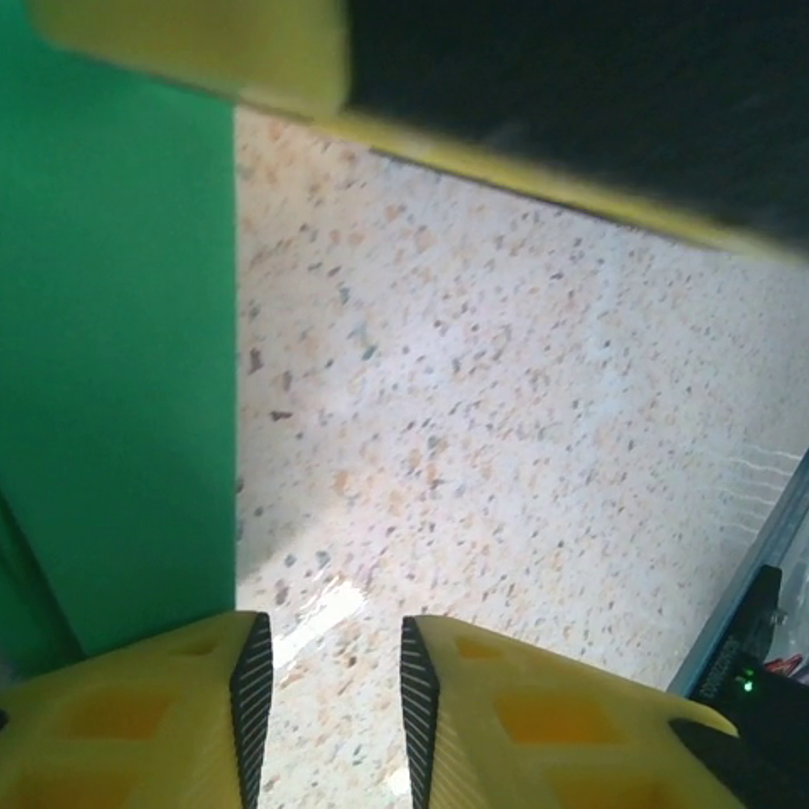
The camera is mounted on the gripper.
<question>Operator question: is the green paper at 36,192 to the gripper's left in this view?</question>
<answer>yes</answer>
<question>Is it an upward or downward move in the gripper's image to point at the green paper at 36,192? Answer in a sentence.</question>
<answer>In my own camera frame, to point at the green paper at 36,192 I have to go up.</answer>
